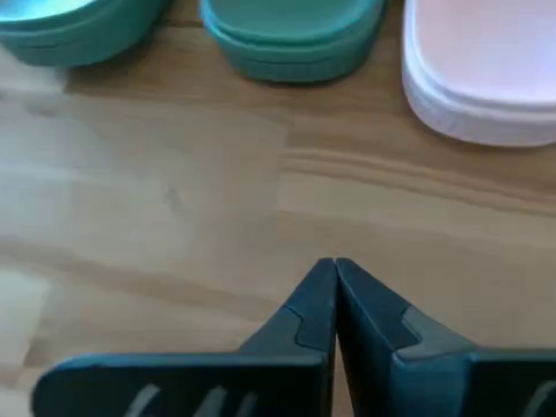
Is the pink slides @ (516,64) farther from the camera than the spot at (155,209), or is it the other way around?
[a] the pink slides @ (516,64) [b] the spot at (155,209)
[b]
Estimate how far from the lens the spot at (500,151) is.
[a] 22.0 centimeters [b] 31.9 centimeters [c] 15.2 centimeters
[c]
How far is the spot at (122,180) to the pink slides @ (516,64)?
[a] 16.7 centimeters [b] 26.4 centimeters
[a]
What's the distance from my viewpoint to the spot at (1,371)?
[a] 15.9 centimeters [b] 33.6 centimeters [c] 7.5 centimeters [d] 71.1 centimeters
[a]
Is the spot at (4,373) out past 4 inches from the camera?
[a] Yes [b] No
[a]
